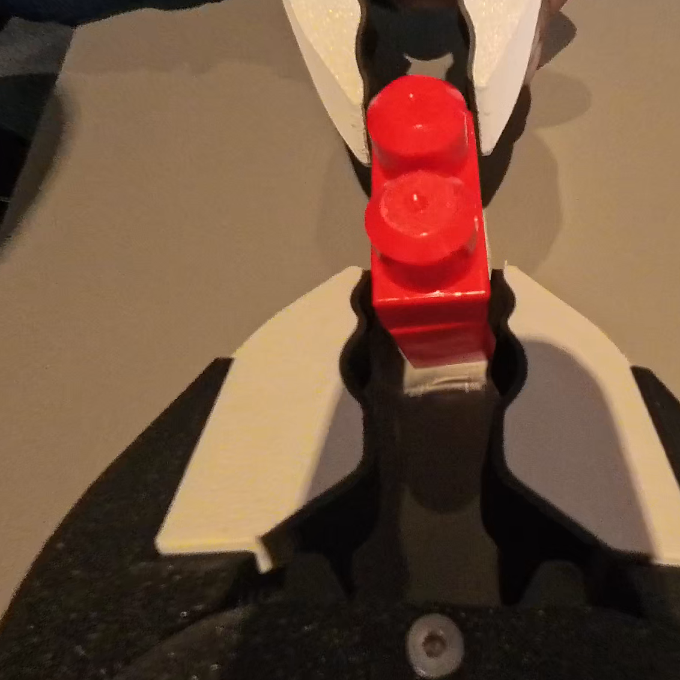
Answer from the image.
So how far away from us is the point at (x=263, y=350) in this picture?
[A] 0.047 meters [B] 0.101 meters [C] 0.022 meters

B

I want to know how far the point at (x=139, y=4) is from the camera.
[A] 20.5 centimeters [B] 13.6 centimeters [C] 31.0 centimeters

C

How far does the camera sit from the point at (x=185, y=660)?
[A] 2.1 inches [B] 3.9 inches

A

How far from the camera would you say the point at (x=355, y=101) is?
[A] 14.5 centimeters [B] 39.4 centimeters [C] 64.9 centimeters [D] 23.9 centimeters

A

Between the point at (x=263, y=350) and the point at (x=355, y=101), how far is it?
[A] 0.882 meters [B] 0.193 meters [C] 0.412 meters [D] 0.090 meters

D

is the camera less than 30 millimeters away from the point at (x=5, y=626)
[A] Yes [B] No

B

